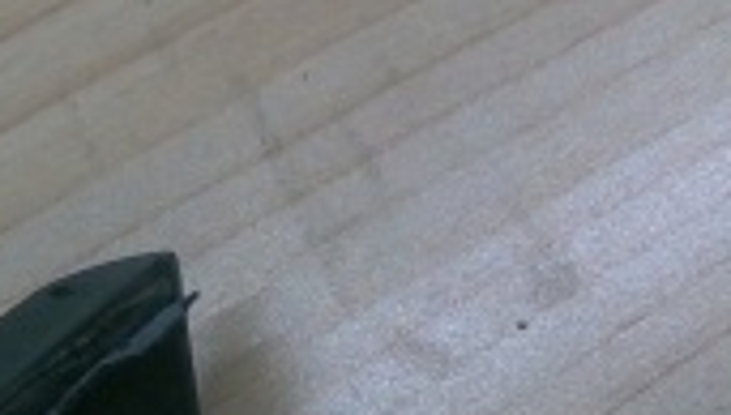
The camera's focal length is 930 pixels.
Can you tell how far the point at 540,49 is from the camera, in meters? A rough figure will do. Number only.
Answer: 0.11
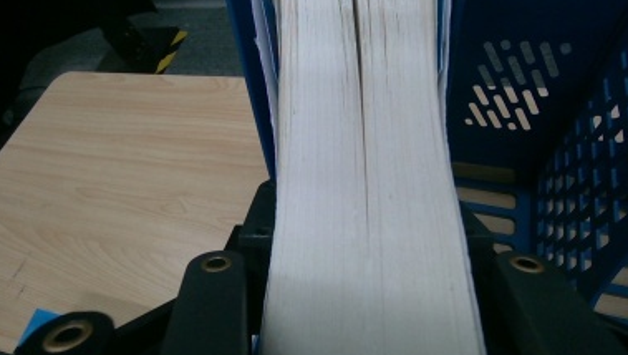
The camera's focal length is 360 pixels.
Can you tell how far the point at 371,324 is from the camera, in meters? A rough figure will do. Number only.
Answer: 0.06
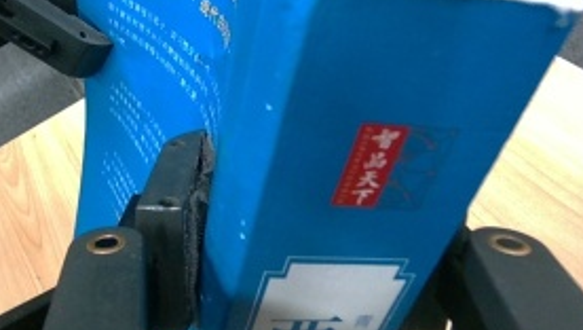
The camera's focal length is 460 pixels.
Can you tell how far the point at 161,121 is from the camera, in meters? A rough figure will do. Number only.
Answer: 0.15
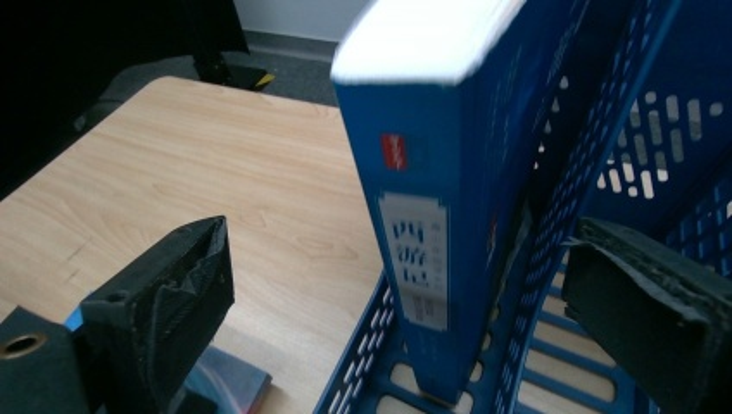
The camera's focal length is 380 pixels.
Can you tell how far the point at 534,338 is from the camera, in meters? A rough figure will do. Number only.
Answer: 0.27
